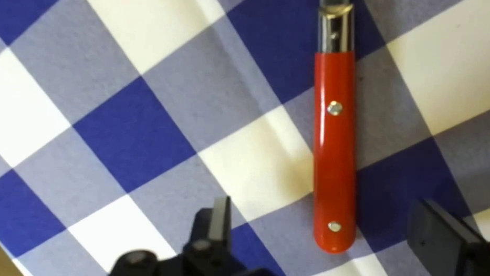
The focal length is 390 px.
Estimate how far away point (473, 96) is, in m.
0.146
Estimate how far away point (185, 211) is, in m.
0.192
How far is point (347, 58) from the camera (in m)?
0.139
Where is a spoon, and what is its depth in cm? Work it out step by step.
Pixel: (334, 150)
Opposite edges: (314, 118), (355, 118)
Size in the image = 355 - 314 = 41 px
Real size ≈ 1.6 cm
Distance = focal length * real size / size in the image = 390 * 1.6 / 41 = 15.2 cm
